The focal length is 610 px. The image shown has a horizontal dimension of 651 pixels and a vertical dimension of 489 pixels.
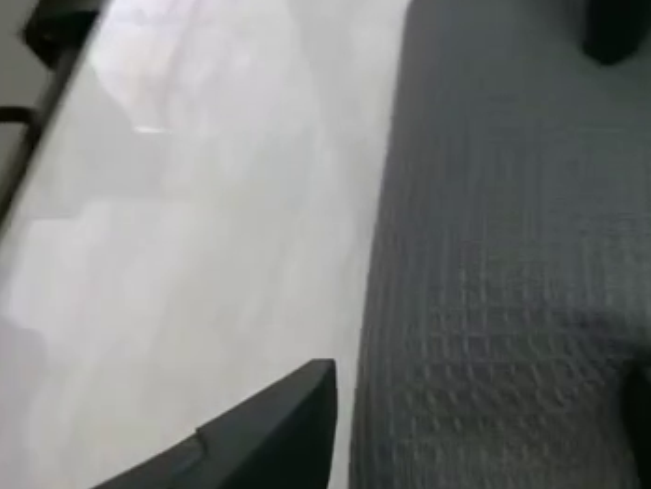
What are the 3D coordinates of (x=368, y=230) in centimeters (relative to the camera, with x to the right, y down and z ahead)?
(1.3, -0.4, 18.0)

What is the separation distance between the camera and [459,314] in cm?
10.4

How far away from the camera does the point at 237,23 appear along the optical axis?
24.1 cm

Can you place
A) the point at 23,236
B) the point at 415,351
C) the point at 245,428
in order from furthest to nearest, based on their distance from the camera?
the point at 23,236 → the point at 415,351 → the point at 245,428

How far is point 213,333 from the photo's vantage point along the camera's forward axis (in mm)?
172

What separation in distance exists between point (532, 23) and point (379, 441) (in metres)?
0.10

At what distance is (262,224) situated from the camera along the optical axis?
0.619 ft

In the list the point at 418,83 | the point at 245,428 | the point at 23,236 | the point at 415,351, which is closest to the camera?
the point at 245,428

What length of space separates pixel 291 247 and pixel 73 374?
67mm

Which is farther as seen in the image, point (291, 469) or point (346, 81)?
point (346, 81)

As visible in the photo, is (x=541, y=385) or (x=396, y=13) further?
(x=396, y=13)

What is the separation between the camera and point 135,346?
0.17 meters

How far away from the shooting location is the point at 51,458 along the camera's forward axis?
16.2 centimetres

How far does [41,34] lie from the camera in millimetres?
271

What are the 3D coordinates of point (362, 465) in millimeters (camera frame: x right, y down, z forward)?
(6, 36, 98)

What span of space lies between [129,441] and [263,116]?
111mm

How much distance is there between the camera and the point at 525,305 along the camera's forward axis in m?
0.10

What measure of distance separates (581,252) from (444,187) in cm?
3.0

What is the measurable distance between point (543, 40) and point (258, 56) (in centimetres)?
11.9

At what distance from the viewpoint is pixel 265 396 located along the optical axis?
0.09m

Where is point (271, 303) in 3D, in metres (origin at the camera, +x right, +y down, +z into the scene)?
(-0.014, 0.017, 0.174)

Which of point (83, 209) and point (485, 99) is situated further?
point (83, 209)

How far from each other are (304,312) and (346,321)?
12 mm
